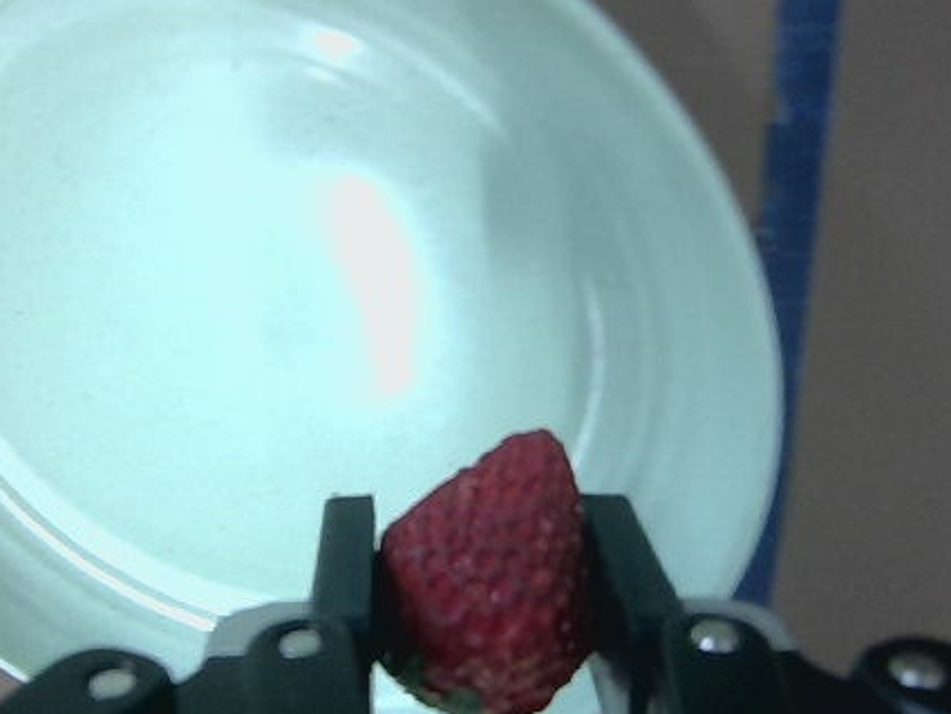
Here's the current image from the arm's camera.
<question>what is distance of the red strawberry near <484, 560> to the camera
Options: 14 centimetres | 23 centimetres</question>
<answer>14 centimetres</answer>
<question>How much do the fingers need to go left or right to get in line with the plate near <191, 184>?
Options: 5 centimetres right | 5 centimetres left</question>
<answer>5 centimetres left</answer>
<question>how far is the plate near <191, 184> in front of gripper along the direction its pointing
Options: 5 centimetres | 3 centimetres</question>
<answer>5 centimetres</answer>
